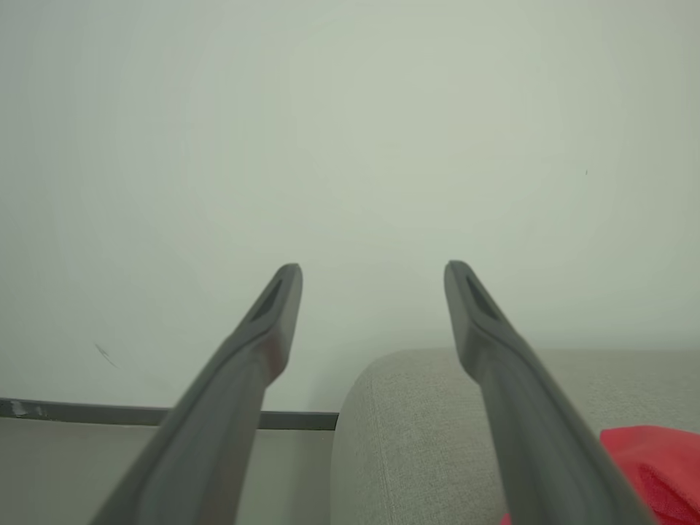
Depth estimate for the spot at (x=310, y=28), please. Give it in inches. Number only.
21.6
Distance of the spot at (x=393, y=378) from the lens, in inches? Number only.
18.4
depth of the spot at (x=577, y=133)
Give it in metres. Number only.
0.595
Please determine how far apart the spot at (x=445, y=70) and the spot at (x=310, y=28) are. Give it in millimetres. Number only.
208
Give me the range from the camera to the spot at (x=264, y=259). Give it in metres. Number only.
0.677
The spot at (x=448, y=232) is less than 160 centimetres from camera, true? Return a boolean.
true
